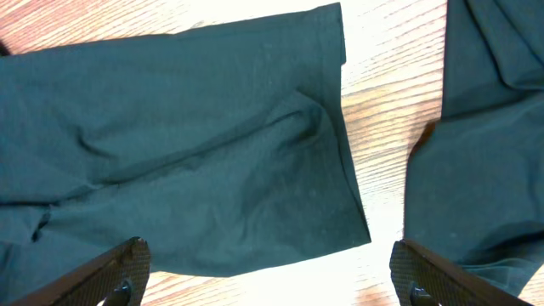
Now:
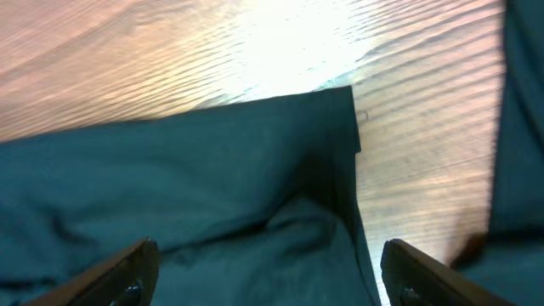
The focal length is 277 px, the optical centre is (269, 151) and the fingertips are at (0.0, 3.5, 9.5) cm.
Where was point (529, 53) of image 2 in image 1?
out of view
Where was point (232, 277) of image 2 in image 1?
[234, 176]
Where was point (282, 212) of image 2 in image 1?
[277, 108]
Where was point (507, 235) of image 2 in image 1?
[455, 116]
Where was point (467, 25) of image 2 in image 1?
out of view
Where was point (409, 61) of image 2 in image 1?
out of view
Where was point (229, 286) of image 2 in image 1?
[231, 185]
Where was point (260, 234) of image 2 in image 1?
[258, 132]
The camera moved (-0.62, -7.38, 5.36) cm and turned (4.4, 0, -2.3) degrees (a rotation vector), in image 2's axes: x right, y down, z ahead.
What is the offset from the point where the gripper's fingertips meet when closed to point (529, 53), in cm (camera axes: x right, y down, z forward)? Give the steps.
Match in image 1: out of view, so can't triangulate
Depth by eye ≈ 19.0 cm
Right of the camera ≈ 18.0 cm
Down from the camera ≈ -6.8 cm
From the fingertips = (right, down, depth) − fingertips = (18.0, -6.8, 19.0) − (0.0, 3.5, 9.5) = (18.0, -10.3, 9.5) cm
Between the fingers? no
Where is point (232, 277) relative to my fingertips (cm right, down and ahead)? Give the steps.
Match in image 1: (234, 176)
Lens distortion: small
Without the rotation = (234, 176) rotated by (-4.4, 0, 2.3) degrees = (232, 196)
Parallax in y = 196 − 277 = -81 px
Pixels from centre = 196 − 151 = 45 px
Depth = (focal length × move down − pixels from centre × move ahead) / parallax = (277 × (-7.38) − 45 × 5.36) / (-81) = (-2044.26 − 241.2) / (-81) = -2285.46 / (-81) = 28.2 cm
Right of the camera = (x − centre x) × depth / focal length = (232 − 269) × 28.2 / 277 = -3.8 cm
Down from the camera = (y − centre y) × depth / focal length = (277 − 151) × 28.2 / 277 = 12.8 cm
From the fingertips = (right, down, depth) − fingertips = (-3.8, 12.8, 28.2) − (0.0, 3.5, 9.5) = (-3.8, 9.3, 18.7) cm
Between the fingers? no
